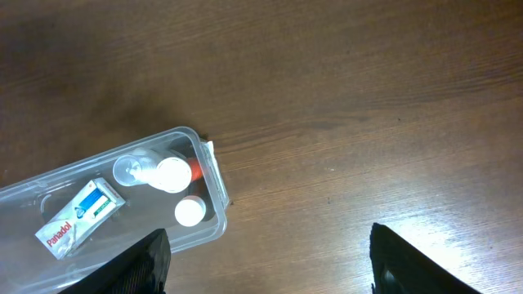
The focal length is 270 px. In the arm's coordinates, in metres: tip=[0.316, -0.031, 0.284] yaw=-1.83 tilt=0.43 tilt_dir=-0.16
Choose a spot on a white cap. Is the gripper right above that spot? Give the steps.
White cap: at (189, 211)
Spot straight below the gripper: (269, 169)
Gap right in the picture ≈ -0.082 m
Gap up in the picture ≈ -0.035 m
Picture right, in the arm's axes = (cos(yaw), sin(yaw)) = (cos(-1.83), sin(-1.83)) = (-0.256, -0.967)
Picture up, in the arm's axes = (-sin(yaw), cos(yaw)) = (0.967, -0.256)
Move = gap right * picture right + gap up * picture up = -0.082 * (-0.256, -0.967) + (-0.035) * (0.967, -0.256) = (-0.013, 0.088) m
Goal = tip + move = (0.316, -0.031) + (-0.013, 0.088) = (0.303, 0.057) m
Length of the move = sqrt((-0.013)^2 + 0.088^2) = 0.089 m
Lined up (within 0.02 m)? 0.089 >= 0.02, so no
